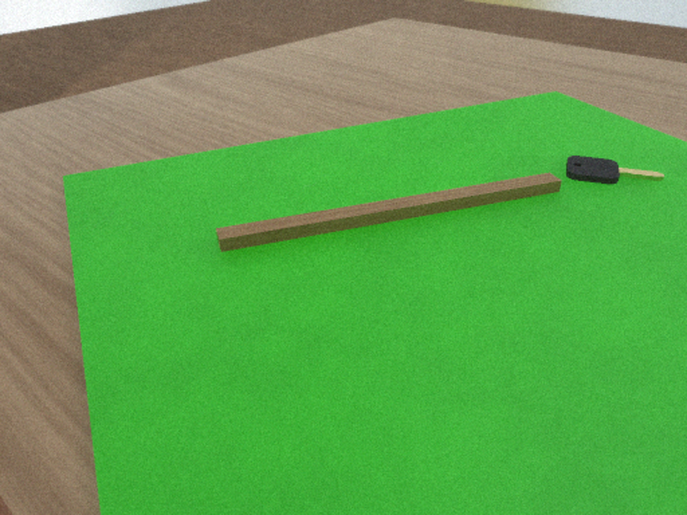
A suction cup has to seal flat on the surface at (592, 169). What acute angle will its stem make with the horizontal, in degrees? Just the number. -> 89
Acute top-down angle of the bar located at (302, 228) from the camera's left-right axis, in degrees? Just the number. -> 19
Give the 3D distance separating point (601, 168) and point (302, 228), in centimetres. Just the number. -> 16.5
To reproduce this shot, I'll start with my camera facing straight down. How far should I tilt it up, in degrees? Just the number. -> 57
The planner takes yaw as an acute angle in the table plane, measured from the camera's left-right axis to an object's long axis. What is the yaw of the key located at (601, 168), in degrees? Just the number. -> 18
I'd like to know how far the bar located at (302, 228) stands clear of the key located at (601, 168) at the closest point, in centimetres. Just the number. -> 1.4
